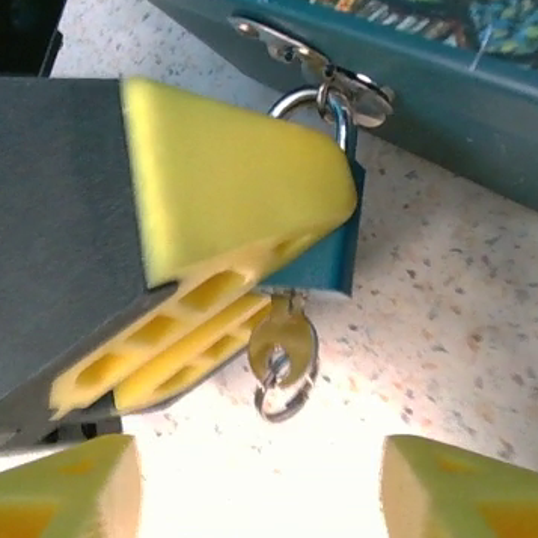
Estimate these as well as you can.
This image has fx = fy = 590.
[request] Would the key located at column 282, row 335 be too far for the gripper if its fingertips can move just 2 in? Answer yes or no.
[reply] no
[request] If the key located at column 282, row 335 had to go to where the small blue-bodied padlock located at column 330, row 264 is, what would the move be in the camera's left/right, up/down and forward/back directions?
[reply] right 0.3 in, up 0.5 in, back 0.1 in
